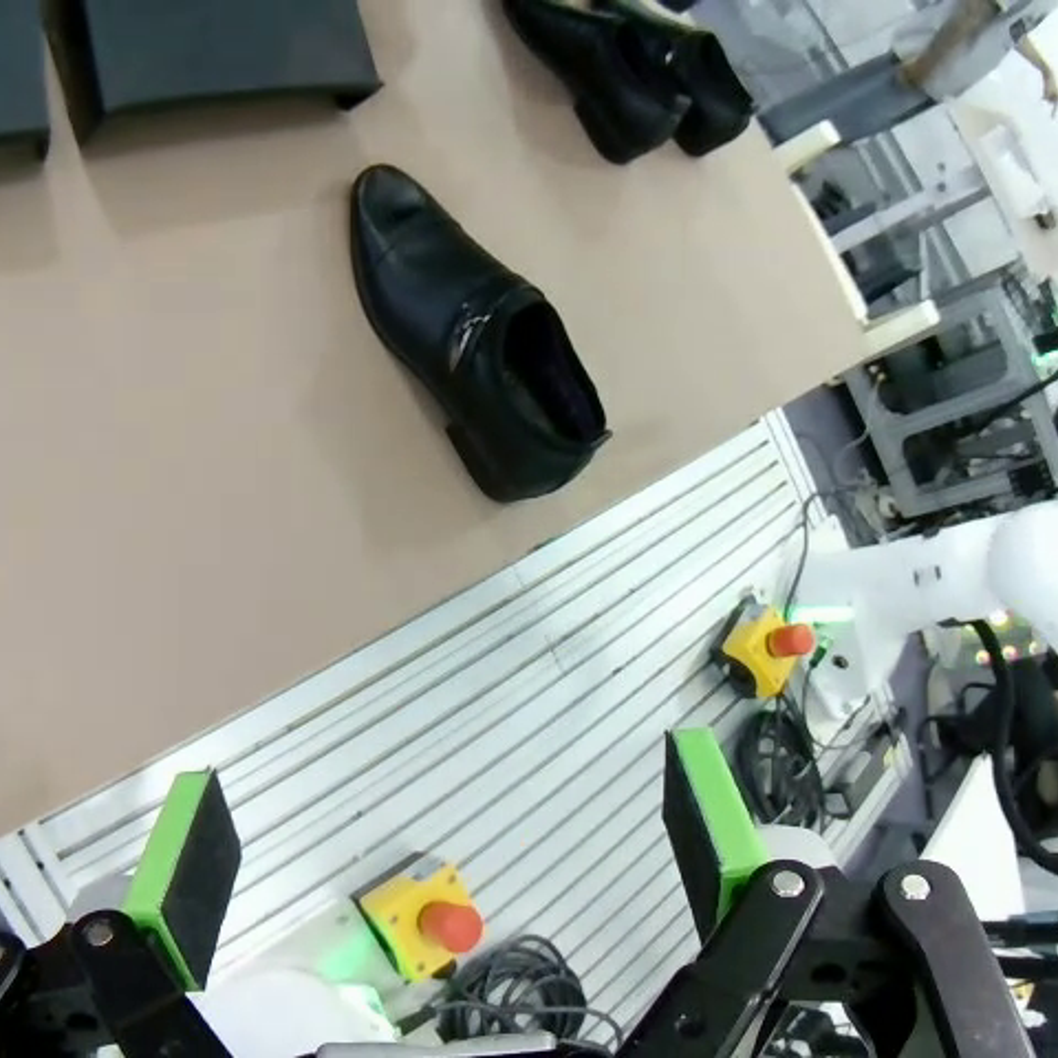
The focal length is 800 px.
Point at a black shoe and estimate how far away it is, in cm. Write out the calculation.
Position in the image: (479, 336)
Endpoints: (408, 365), (529, 284)
Size in the image = √((529 − 408)² + (365 − 284)²) = 146 px
Actual size ≈ 10.0 cm
Depth = focal length × actual size ÷ size in the image = 800 × 10.0 ÷ 146 = 54.8 cm
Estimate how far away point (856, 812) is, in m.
0.924
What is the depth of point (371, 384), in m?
0.548
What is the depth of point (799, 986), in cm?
9.2
